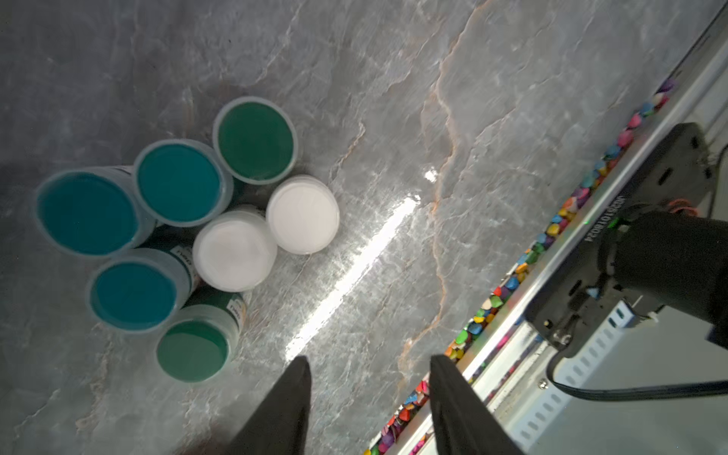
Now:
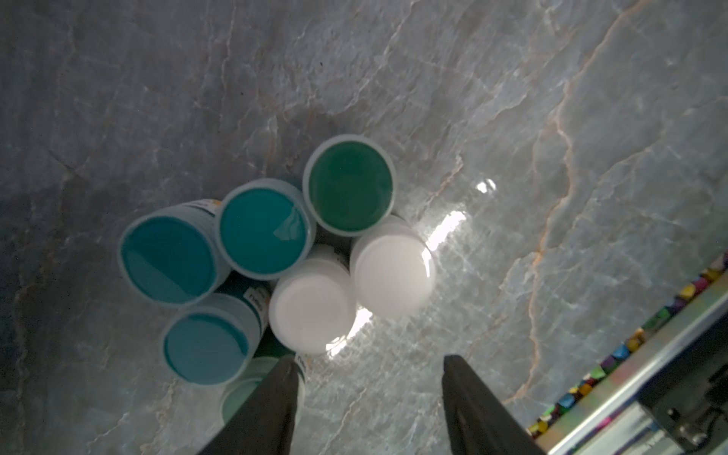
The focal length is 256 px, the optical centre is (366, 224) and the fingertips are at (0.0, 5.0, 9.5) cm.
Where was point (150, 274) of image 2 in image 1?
[70, 228]
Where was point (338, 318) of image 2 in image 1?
[258, 258]
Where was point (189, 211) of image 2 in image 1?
[105, 169]
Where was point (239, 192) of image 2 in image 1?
[152, 148]
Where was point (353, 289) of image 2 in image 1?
[270, 232]
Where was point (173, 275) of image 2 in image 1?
[95, 228]
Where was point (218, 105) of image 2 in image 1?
[131, 78]
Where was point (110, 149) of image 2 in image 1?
[15, 121]
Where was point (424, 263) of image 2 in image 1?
[328, 206]
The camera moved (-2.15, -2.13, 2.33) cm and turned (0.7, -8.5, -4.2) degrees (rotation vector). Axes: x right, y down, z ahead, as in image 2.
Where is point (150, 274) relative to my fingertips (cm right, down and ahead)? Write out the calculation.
Match in image 1: (70, 228)
Lens distortion: small
With the camera's turn undone = (70, 228) rotated by (-0.7, 8.5, 4.2) degrees = (147, 213)
Shift in y = 213 - 274 = -61 px
Pixels from centre = 213 - 224 = -11 px
Depth = (focal length · move down - pixels from centre · move ahead) / shift = (256 · (-2.13) - (-11) · 2.33) / (-61) = (-545.28 - (-25.63)) / (-61) = -519.65 / (-61) = 8.5 cm
Right of the camera = (x - centre x) · depth / focal length = (150 - 366) · 8.5 / 256 = -7.2 cm
Down from the camera = (y - centre y) · depth / focal length = (274 - 224) · 8.5 / 256 = 1.7 cm
Offset = (right, down, depth) - fingertips = (-7.2, 1.7, 8.5) - (0.0, 5.0, 9.5) = (-7.2, -3.3, -1.0) cm
Is that point where the fingertips would close? no
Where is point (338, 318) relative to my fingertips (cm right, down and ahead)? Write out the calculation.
Match in image 1: (258, 258)
Lens distortion: small
With the camera's turn undone = (258, 258) rotated by (-0.7, 8.5, 4.2) degrees = (298, 253)
Shift in y = 253 - 318 = -65 px
Pixels from centre = 253 - 224 = 29 px
Depth = (focal length · move down - pixels from centre · move ahead) / shift = (256 · (-2.13) - 29 · 2.33) / (-65) = (-545.28 - 67.57) / (-65) = -612.85 / (-65) = 9.4 cm
Right of the camera ≈ -1.0 cm
Down from the camera ≈ 3.3 cm
Offset = (right, down, depth) - fingertips = (-1.0, 3.3, 9.4) - (0.0, 5.0, 9.5) = (-1.0, -1.7, -0.1) cm
Is that point where the fingertips would close? maybe
